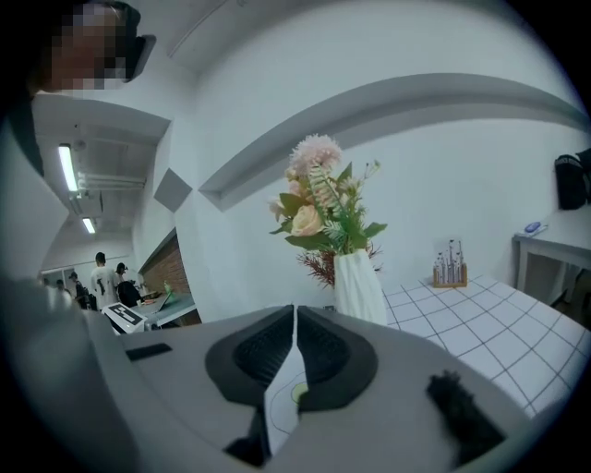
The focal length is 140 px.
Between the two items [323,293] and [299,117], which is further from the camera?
[323,293]

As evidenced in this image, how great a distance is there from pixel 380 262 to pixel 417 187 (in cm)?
33.6

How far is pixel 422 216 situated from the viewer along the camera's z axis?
435mm

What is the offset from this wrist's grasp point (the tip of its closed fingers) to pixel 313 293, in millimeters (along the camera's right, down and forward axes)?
(84, 229, 547)

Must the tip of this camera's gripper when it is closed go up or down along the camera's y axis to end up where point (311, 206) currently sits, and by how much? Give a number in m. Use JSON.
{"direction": "up", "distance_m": 0.086}

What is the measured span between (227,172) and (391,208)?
0.829 m

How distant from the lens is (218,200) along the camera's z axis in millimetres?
861

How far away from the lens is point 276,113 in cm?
48.1

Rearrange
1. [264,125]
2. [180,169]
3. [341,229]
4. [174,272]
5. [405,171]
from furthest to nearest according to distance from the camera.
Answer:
[174,272]
[180,169]
[264,125]
[405,171]
[341,229]

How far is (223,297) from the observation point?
0.730 meters

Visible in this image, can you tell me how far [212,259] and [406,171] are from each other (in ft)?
3.458

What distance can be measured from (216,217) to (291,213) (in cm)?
84.3

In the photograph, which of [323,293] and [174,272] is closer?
[323,293]

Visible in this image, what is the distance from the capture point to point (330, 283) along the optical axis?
404 millimetres

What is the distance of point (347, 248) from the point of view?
0.170 meters

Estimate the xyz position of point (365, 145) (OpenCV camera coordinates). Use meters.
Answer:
(0.285, -0.383, 0.497)

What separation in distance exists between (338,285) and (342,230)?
0.079 m

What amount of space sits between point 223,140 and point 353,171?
0.692 m

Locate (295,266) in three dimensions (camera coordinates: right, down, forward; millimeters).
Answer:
(-9, 152, 680)

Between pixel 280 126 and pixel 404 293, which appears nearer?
pixel 404 293

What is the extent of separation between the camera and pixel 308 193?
0.155 metres

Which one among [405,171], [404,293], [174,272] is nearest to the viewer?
[404,293]

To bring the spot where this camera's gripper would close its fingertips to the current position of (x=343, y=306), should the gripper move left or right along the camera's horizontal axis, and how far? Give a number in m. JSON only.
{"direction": "right", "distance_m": 0.070}

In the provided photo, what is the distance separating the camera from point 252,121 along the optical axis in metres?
0.534

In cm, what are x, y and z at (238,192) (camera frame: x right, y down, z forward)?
(-36.3, -26.5, 79.8)

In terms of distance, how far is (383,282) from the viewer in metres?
0.514

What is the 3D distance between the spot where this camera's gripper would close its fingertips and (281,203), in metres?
0.118
